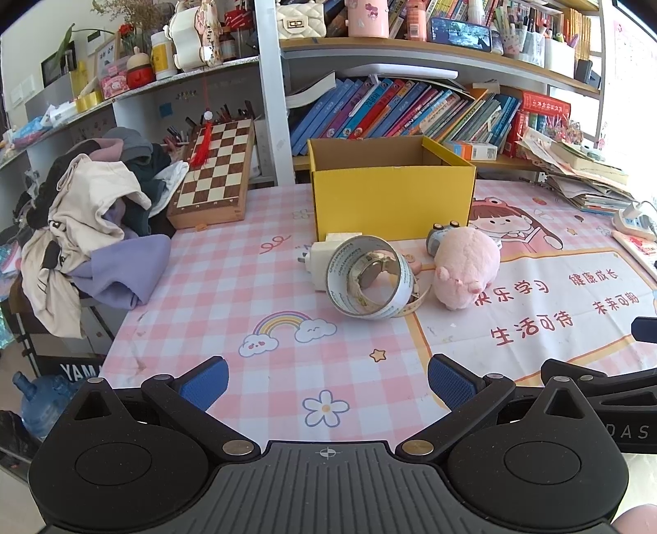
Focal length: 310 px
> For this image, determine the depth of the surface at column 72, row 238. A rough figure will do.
37 centimeters
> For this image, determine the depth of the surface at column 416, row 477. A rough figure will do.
5 centimeters
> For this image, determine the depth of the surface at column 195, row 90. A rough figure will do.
73 centimeters
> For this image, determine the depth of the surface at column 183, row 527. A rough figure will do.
3 centimeters
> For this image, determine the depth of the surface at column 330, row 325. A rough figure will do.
33 centimeters
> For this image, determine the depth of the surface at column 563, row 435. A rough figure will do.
5 centimeters
